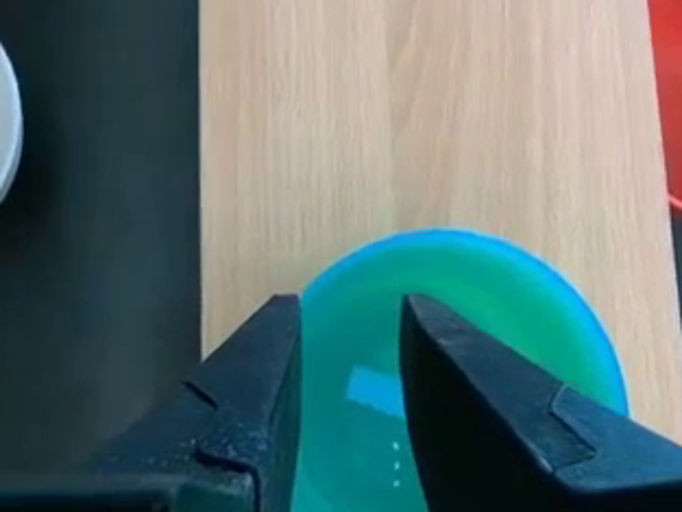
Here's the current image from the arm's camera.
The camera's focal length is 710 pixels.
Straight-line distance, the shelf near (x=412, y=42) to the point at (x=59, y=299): 9.4 inches.
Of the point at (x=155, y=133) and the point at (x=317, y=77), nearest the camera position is the point at (x=317, y=77).
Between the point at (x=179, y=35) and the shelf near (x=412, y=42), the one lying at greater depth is the point at (x=179, y=35).
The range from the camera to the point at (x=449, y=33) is 11.7 inches.
